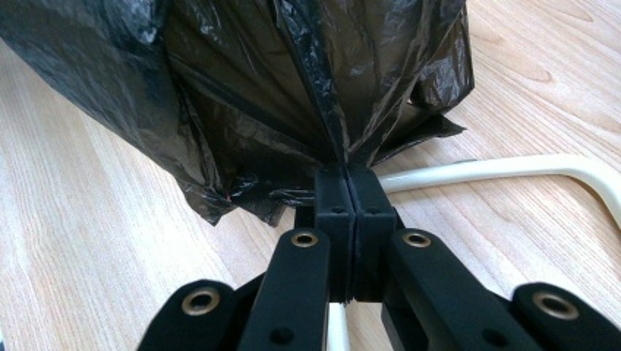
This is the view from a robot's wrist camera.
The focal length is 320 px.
deeper of the spot at (163, 41) and the spot at (363, 120) - the spot at (363, 120)
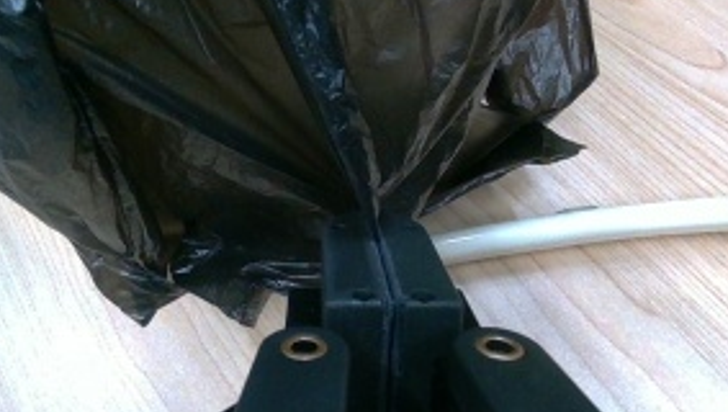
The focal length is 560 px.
deeper of the spot at (217, 245) and the spot at (585, 245) - the spot at (585, 245)
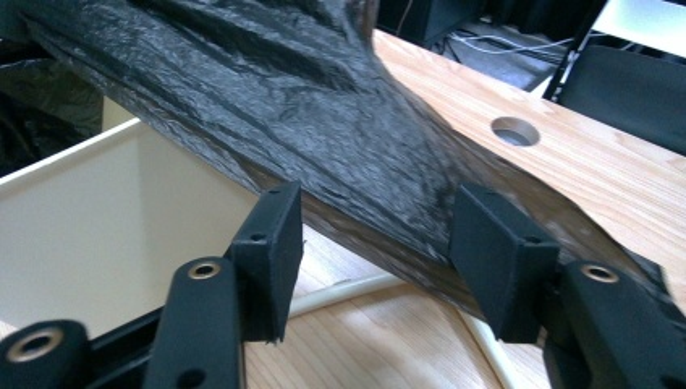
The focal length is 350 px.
deeper of the spot at (402, 346) and the spot at (432, 255) - the spot at (402, 346)
